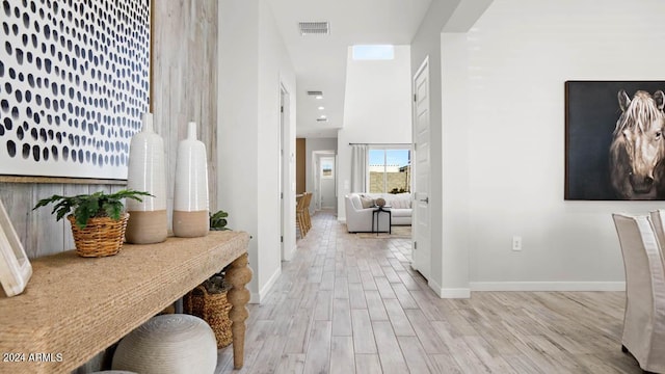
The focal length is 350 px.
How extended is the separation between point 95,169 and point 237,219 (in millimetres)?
1522

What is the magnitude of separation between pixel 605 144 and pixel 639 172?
406 millimetres

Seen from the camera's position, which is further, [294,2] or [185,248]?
[294,2]

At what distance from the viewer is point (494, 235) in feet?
10.7

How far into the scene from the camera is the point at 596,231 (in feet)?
10.6

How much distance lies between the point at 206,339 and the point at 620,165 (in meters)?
3.73

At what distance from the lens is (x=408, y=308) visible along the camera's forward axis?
271 cm

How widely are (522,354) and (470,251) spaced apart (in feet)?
4.40

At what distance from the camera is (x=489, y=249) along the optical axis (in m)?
3.25

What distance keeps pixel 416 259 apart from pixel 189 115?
9.38ft

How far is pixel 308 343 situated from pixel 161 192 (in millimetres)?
1288

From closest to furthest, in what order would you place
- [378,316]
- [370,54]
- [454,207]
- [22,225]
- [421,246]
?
[22,225] → [378,316] → [454,207] → [421,246] → [370,54]

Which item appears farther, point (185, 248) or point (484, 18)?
point (484, 18)

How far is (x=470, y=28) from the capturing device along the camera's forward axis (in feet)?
9.69

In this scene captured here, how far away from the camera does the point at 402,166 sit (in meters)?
11.2

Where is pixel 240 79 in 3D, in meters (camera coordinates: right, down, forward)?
(-0.75, -0.88, 2.82)

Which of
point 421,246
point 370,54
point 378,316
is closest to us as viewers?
point 378,316

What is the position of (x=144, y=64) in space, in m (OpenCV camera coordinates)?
(-0.93, -0.60, 1.71)

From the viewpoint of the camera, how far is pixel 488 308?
275 cm

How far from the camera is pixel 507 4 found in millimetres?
3242

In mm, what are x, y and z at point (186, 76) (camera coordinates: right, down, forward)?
(-948, -718, 2250)

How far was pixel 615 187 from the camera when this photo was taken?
3211mm

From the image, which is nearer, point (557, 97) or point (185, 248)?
point (185, 248)
